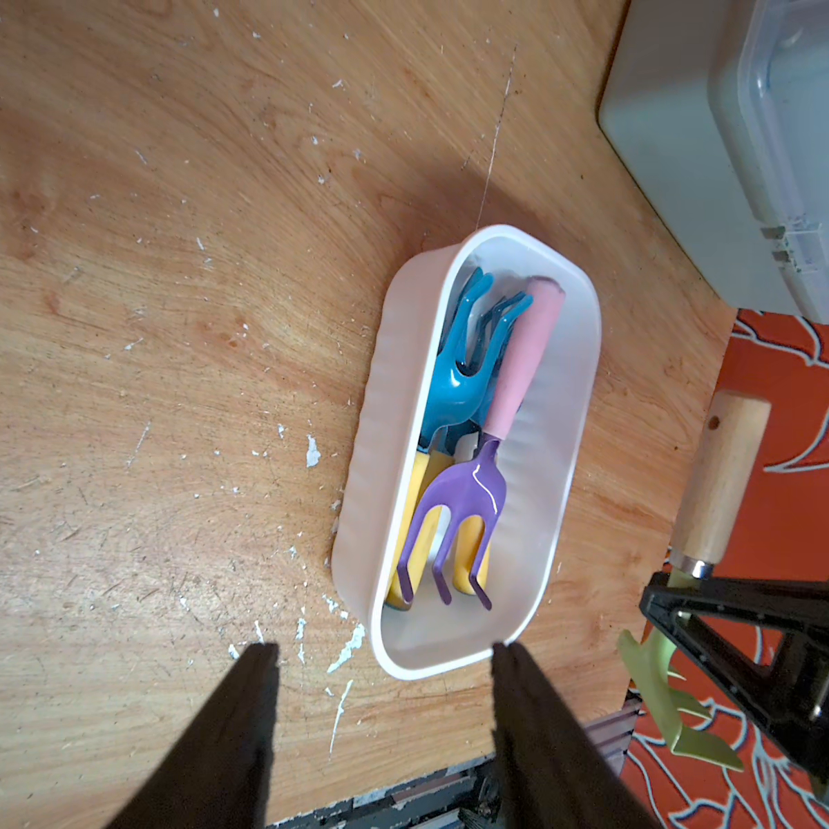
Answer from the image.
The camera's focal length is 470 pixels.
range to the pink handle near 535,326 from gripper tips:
10.2 in
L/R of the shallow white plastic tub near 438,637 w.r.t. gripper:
Right
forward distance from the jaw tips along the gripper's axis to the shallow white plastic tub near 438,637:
5.6 in
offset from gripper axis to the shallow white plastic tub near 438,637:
1.5 in right and 6.9 in down
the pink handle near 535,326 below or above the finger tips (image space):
Above
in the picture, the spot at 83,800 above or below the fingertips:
Below
